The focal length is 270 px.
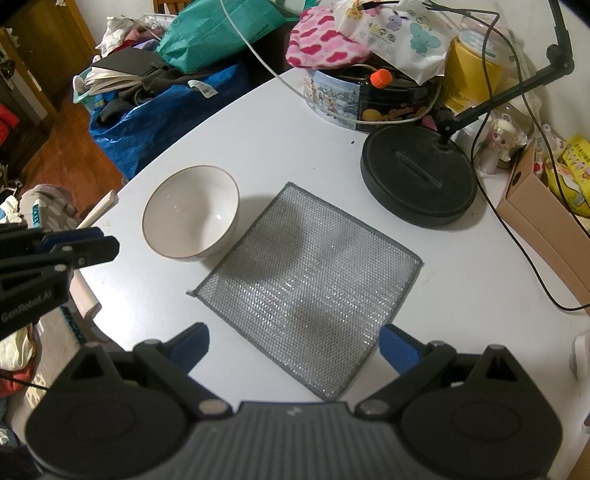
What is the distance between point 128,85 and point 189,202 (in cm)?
38.4

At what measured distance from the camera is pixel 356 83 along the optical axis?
302 mm

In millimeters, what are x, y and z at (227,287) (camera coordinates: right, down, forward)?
(-76, 32, 304)

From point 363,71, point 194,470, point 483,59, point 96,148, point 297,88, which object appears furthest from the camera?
point 96,148

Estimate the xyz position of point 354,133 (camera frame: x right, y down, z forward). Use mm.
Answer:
(90, -192, 380)

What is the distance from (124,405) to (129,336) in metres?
0.300

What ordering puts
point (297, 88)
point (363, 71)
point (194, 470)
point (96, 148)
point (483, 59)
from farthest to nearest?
point (96, 148) > point (297, 88) > point (363, 71) > point (483, 59) > point (194, 470)

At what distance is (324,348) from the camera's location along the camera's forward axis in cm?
27.2

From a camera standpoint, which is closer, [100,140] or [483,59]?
[483,59]

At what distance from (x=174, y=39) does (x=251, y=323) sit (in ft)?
1.901

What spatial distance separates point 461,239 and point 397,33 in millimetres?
286

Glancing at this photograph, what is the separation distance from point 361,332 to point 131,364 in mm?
241

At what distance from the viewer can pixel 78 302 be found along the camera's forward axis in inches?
11.76

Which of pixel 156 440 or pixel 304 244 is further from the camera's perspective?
pixel 304 244

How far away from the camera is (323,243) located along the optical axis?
31.5 cm

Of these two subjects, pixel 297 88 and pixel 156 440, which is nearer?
pixel 156 440

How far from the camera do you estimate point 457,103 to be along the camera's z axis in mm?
305

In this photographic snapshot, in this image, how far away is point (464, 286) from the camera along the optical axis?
0.284 meters

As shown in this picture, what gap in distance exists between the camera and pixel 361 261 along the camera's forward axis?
0.304 meters

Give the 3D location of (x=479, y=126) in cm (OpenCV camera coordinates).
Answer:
(25.4, -18.2, 28.1)

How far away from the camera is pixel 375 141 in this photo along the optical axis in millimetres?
333

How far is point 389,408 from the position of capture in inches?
2.08

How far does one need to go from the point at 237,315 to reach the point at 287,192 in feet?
0.540
